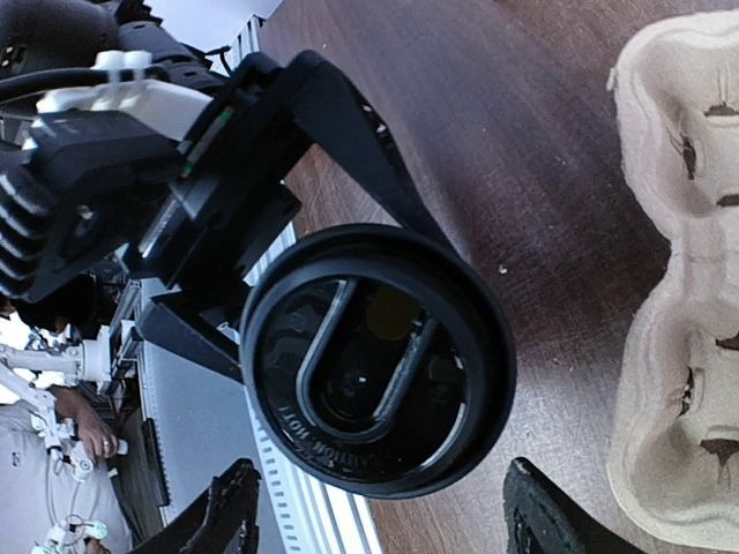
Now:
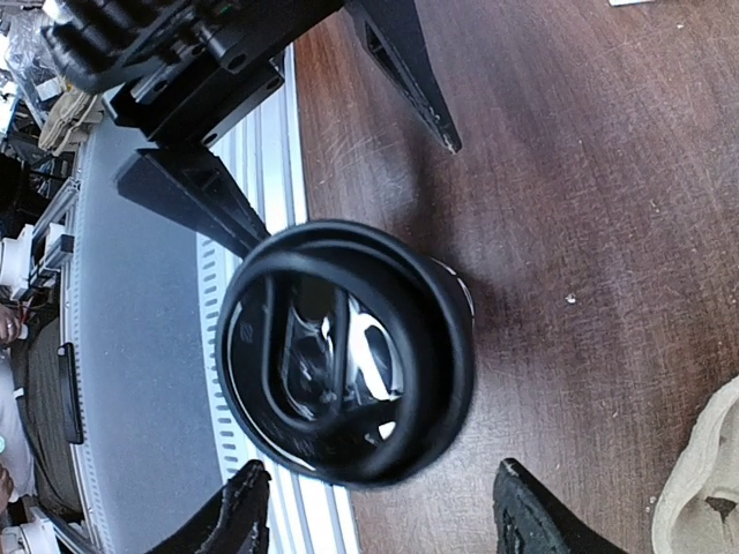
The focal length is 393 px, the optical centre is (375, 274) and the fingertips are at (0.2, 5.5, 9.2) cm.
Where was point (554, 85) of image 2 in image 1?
[456, 90]
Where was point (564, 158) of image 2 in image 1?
[473, 149]
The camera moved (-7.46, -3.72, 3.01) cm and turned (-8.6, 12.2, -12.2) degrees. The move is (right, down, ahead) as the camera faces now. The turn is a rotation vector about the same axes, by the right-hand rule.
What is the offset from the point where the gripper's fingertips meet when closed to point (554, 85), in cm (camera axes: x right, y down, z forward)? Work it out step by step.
In image 1: (456, 90)
Lens distortion: too large to triangulate
Depth ≈ 20.1 cm
Right of the camera ≈ 10.8 cm
Down from the camera ≈ -11.4 cm
From the fingertips = (right, down, depth) − fingertips = (10.8, -11.4, 20.1) − (0.2, 5.5, 9.2) = (10.6, -16.9, 10.9) cm
Between the fingers? no
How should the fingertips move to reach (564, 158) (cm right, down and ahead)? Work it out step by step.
In image 1: (473, 149)
Lens distortion: too large to triangulate
Depth ≈ 19.6 cm
Right of the camera ≈ 10.6 cm
Down from the camera ≈ -6.5 cm
From the fingertips = (right, down, depth) − fingertips = (10.6, -6.5, 19.6) − (0.2, 5.5, 9.2) = (10.4, -12.0, 10.4) cm
Between the fingers? no
